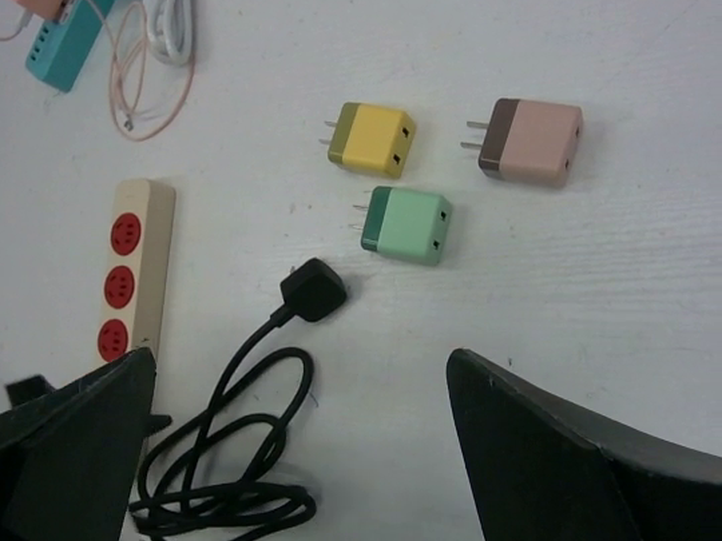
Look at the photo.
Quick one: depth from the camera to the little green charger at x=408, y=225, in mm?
311 mm.
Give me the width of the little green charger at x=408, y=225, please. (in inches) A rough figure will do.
2 in.
